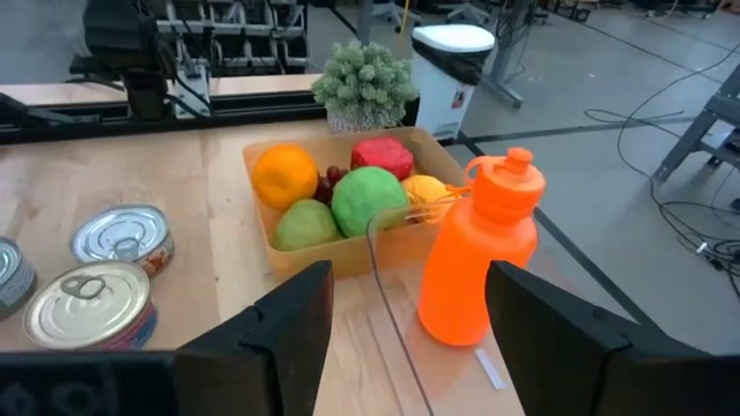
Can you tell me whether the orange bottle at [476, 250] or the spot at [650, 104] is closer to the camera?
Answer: It looks like the orange bottle at [476, 250] is nearer.
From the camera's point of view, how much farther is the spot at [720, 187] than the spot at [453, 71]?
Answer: Approximately 1.1 feet.
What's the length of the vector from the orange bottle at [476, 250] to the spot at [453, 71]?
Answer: I get 6.0 feet.
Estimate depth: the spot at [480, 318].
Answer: About 1.1 feet from the camera.
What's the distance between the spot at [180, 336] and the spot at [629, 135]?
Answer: About 10.2 feet.
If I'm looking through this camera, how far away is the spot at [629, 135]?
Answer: The camera is 8.6 feet from the spot at [629, 135].
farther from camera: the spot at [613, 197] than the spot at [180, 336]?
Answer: Yes.
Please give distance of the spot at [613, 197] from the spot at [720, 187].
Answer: Roughly 2.7 feet.
